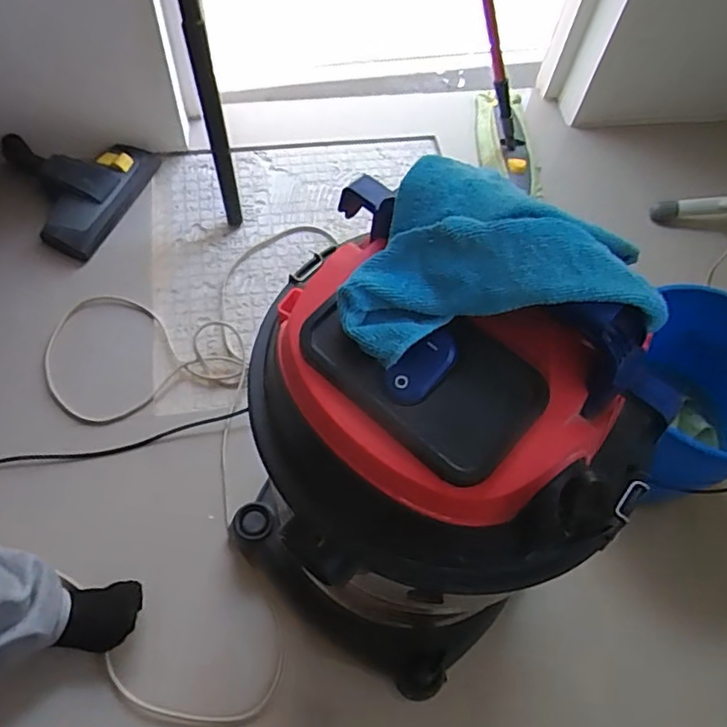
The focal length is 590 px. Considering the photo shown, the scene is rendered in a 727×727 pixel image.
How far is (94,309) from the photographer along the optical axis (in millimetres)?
1011

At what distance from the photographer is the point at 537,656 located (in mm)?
1203

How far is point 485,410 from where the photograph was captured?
1.171 feet

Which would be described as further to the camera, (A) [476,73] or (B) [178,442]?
(A) [476,73]

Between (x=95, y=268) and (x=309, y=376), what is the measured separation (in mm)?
820

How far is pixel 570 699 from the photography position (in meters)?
1.144

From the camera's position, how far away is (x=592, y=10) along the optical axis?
124.3cm

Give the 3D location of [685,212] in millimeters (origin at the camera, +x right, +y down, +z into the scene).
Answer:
(623, -293, 1150)

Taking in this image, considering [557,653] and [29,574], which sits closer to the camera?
[29,574]

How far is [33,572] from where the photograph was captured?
2.316 feet

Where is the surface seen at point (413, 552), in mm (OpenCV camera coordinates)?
(34, 129, 407)

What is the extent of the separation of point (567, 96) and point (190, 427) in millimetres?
1073

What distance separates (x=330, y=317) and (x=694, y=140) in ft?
3.730

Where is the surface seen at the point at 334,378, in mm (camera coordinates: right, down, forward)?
(-18, 10, 373)

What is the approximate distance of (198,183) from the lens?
1.155 metres

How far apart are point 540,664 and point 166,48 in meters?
1.359

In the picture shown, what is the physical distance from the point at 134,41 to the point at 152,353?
1.740ft

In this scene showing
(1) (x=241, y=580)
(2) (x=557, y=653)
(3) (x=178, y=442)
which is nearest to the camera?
(1) (x=241, y=580)

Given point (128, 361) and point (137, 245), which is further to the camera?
point (137, 245)

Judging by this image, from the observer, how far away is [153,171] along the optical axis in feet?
3.678

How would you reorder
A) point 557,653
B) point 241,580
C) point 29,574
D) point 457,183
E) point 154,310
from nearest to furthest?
point 457,183 < point 29,574 < point 241,580 < point 154,310 < point 557,653

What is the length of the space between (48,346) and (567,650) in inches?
43.92

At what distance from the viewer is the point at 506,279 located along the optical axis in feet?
1.102
